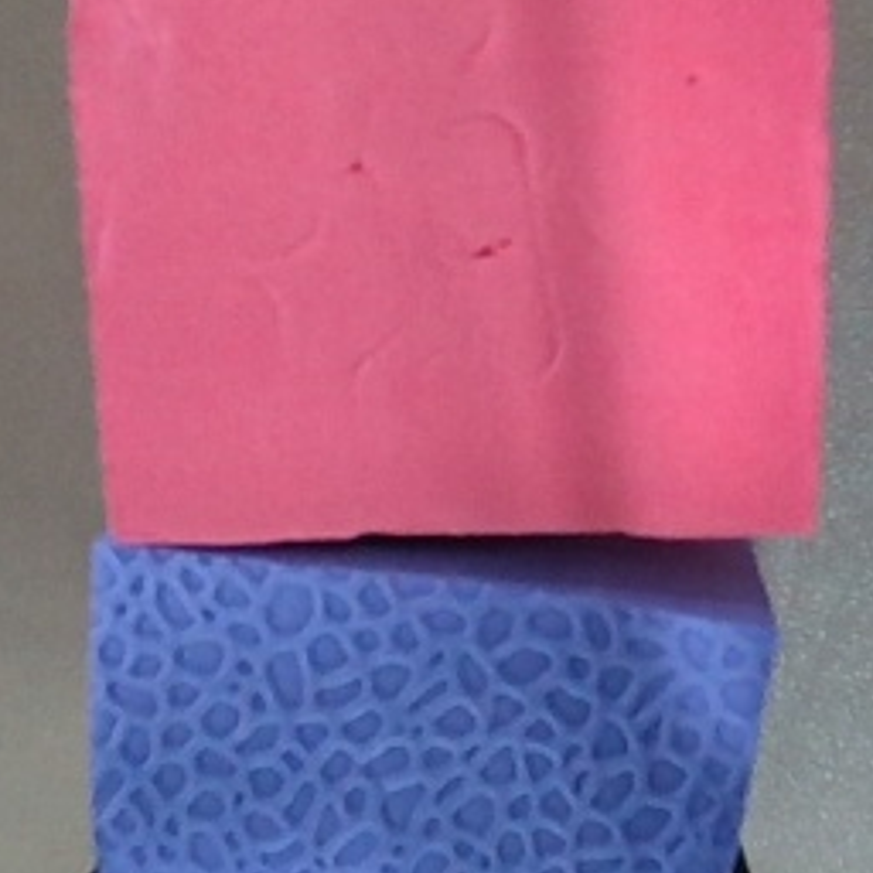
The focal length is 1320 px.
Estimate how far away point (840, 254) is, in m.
0.167
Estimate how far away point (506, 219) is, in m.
0.100
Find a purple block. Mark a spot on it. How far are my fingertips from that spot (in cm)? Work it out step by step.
Where the fingertips would meet: pixel (433, 840), depth ~ 16.4 cm
Purple block: pixel (424, 782), depth ~ 11.4 cm
Ahead = object depth - fingertip depth = 11.4 - 16.4 = -5.0 cm
Right of the fingertips ~ 0.3 cm
Down from the fingertips ~ -2.3 cm
Straight-line distance = sqrt(ahead**2 + right**2 + down**2) = sqrt((-5.0)**2 + 0.3**2 + (-2.3)**2) = 5.5 cm
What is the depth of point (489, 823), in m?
0.115
